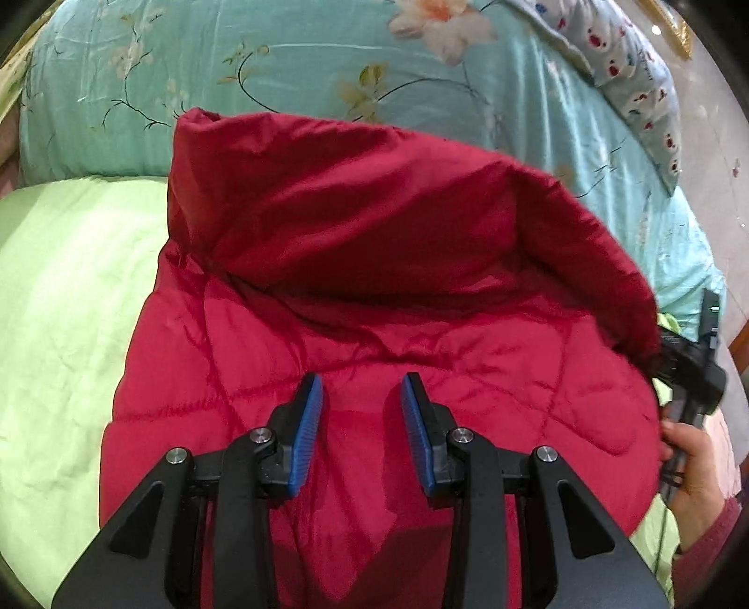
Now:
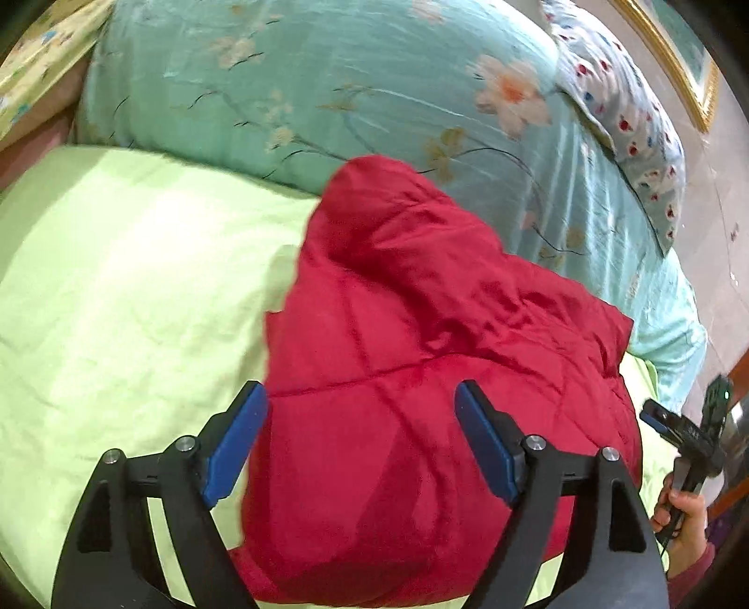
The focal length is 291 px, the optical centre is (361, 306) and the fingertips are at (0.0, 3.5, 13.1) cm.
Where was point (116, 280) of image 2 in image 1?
[41, 311]
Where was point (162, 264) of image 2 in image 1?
[76, 287]
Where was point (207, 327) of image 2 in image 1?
[111, 346]
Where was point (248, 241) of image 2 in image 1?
[155, 244]
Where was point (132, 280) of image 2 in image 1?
[53, 309]
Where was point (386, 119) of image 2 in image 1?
[288, 75]
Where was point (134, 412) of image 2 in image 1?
[57, 439]
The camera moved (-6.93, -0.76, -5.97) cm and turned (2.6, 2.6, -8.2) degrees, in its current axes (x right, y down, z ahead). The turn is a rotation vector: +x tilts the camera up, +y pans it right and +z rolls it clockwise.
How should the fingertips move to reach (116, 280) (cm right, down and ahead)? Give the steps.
In image 1: (41, 311)
Lens distortion: too large to triangulate
Estimated depth ≈ 17.4 cm
Right of the camera ≈ -20.1 cm
Down from the camera ≈ -2.1 cm
From the fingertips = (right, down, depth) - fingertips = (-20.1, -2.1, 17.4) - (0.0, 3.5, 13.1) = (-20.1, -5.6, 4.3) cm
Is that point where the fingertips would close? no
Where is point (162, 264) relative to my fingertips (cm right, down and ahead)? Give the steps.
In image 1: (76, 287)
Lens distortion: too large to triangulate
Estimated depth ≈ 20.1 cm
Right of the camera ≈ -16.7 cm
Down from the camera ≈ -3.5 cm
From the fingertips = (right, down, depth) - fingertips = (-16.7, -3.5, 20.1) - (0.0, 3.5, 13.1) = (-16.7, -7.0, 7.0) cm
Is that point where the fingertips would close? no
